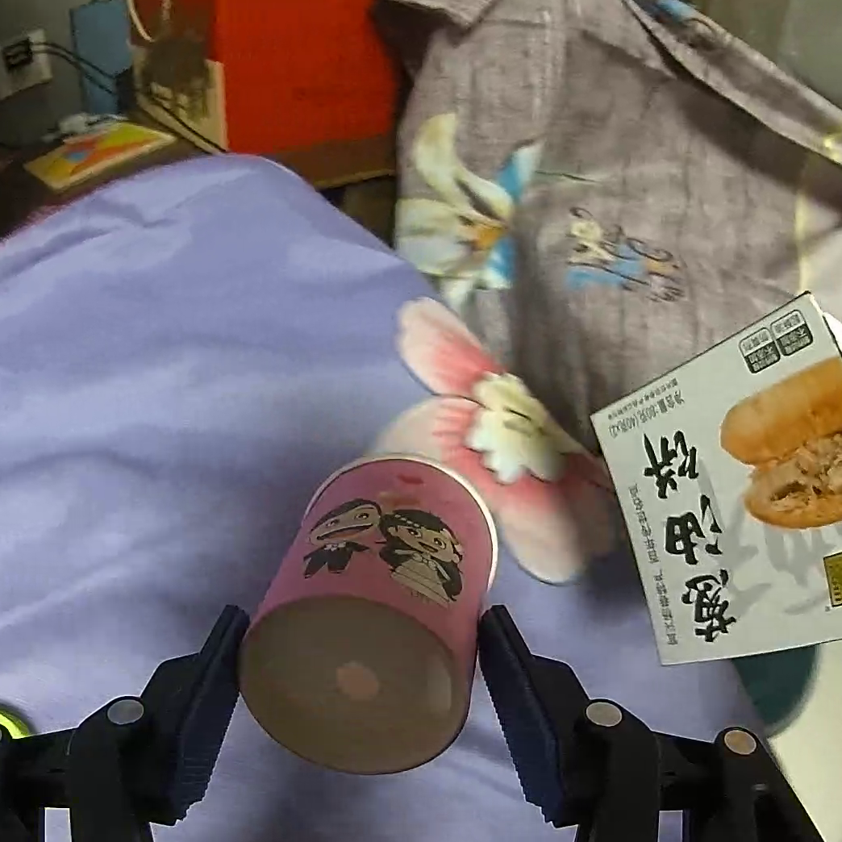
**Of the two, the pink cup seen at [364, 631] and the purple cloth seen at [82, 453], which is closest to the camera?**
the pink cup

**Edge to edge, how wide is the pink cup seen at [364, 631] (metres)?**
~0.046 m

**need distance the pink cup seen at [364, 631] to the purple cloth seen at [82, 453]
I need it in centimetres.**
~20.4 cm

